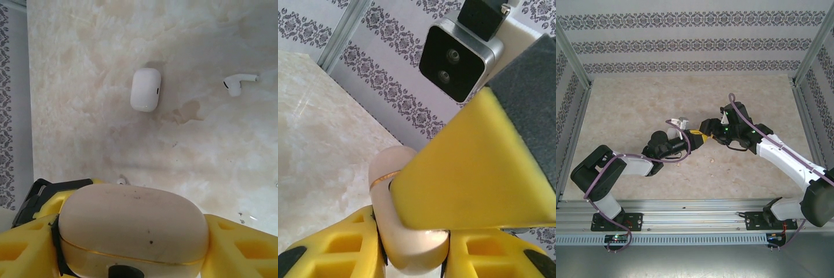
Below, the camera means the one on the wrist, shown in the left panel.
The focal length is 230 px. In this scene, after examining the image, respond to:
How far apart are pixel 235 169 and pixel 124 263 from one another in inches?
8.20

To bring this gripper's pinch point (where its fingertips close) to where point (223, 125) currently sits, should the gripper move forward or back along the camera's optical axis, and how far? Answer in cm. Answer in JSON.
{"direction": "forward", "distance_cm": 16.4}

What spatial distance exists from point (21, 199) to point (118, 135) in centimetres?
48.4

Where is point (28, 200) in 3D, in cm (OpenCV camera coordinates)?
(-7.1, 3.9, 14.1)

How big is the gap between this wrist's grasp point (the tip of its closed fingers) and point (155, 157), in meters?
0.235

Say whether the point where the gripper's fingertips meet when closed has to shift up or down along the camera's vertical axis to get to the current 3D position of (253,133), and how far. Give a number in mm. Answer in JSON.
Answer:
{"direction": "up", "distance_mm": 41}

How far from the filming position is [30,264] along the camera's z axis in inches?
2.49

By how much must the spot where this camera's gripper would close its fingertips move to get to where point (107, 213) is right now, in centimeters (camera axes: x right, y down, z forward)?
(-0.7, -1.2, -1.9)

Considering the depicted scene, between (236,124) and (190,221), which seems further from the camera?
(236,124)

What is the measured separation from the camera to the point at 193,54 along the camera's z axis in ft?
0.920

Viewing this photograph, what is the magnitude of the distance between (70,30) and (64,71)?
86 millimetres

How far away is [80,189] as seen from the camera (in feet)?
0.278

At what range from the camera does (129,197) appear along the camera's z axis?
0.079 metres

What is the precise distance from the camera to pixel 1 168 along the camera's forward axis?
25.41 inches

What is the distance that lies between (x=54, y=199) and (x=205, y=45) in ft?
0.785

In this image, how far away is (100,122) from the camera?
414 millimetres

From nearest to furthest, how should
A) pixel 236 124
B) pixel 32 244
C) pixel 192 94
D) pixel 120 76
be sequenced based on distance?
1. pixel 32 244
2. pixel 236 124
3. pixel 192 94
4. pixel 120 76

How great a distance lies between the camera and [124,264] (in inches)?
2.83

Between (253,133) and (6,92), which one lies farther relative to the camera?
(6,92)

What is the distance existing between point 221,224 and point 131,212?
33 millimetres

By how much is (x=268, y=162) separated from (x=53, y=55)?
19.91 inches

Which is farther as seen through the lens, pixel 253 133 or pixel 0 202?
pixel 0 202

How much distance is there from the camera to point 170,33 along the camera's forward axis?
30.2 cm

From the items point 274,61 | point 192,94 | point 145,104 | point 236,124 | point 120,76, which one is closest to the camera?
point 274,61

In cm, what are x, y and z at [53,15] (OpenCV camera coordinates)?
(-20.3, -29.4, 53.3)

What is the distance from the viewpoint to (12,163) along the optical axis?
0.668m

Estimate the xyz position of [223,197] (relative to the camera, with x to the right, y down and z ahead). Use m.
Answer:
(0.095, 0.066, 0.259)
